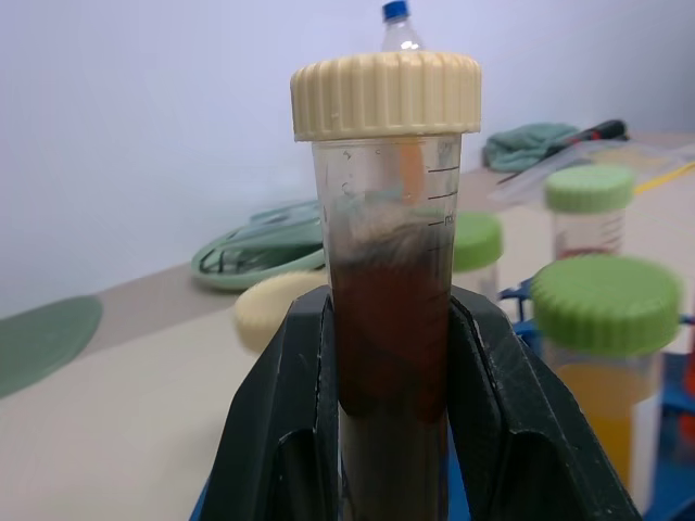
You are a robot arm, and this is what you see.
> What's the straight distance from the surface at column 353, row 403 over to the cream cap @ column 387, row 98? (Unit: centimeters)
5.6 cm
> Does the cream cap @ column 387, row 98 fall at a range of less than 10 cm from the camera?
Yes
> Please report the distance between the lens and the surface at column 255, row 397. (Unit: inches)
2.5 in
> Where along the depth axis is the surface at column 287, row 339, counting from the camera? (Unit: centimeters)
7.3 cm
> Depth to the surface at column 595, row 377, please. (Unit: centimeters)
11.1 cm
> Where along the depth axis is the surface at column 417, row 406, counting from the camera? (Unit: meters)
0.081 m
